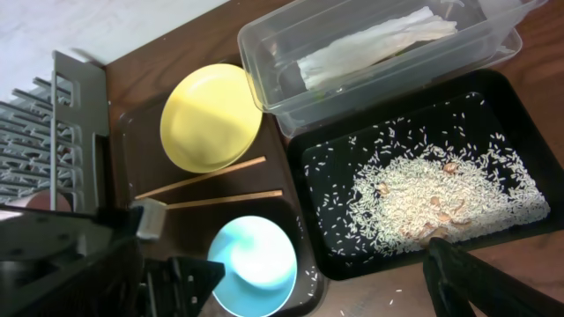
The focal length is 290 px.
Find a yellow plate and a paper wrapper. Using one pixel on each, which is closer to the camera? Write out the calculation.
Yellow plate: at (211, 118), depth ≈ 47.8 cm
Paper wrapper: at (379, 48), depth ≈ 39.6 cm
Comparison: 39.6 < 47.8
Closer: paper wrapper
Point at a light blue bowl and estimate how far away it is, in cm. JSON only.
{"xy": [256, 263], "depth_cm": 38.8}
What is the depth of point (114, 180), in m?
0.510
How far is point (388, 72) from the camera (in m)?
0.311
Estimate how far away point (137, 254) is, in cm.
9.4
